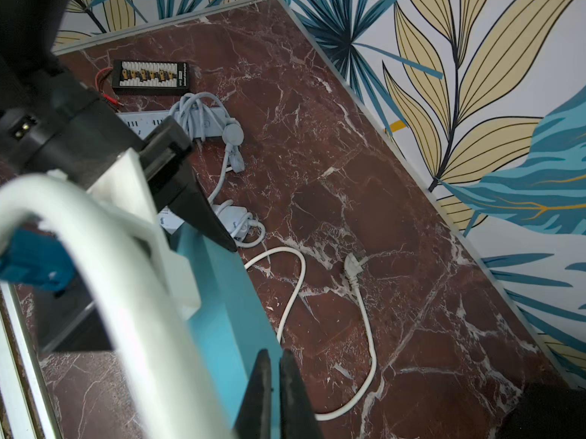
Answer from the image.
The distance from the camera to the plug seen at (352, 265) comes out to 45.0 cm.
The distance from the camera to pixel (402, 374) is 43.5 cm.
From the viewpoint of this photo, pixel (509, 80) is 40.6 cm away.
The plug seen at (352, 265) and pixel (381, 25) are 44.8 cm apart.
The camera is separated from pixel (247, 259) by 43.4 cm.
